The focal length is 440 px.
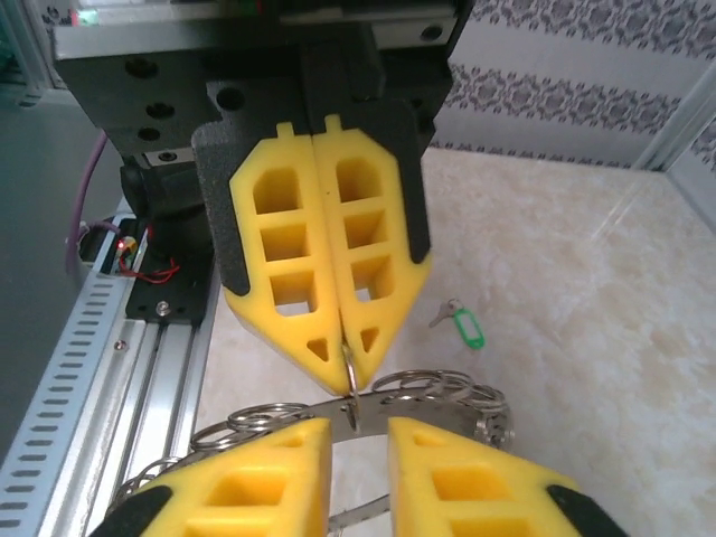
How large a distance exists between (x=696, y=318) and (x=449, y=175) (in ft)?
1.195

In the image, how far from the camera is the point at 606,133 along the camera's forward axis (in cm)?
77.0

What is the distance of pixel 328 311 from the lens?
104 millimetres

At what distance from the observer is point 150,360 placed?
15.39 inches

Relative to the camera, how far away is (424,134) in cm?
15.0

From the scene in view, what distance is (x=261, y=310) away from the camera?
100mm

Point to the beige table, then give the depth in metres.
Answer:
[582, 281], 0.546 metres

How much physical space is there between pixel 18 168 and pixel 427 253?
1.956ft

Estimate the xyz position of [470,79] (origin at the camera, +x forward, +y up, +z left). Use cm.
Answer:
(68.4, 30.2, -17.5)

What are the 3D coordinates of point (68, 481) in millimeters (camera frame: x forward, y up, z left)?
(319, -153, 212)

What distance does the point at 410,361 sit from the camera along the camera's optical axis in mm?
432

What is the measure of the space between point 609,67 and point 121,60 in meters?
0.786

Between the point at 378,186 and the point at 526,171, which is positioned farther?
the point at 526,171

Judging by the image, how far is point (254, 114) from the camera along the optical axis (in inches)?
3.91

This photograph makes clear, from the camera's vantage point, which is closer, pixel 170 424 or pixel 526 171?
pixel 170 424

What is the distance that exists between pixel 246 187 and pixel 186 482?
6.0 centimetres

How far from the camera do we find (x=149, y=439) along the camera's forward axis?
1.142 ft

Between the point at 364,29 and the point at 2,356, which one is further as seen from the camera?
the point at 2,356
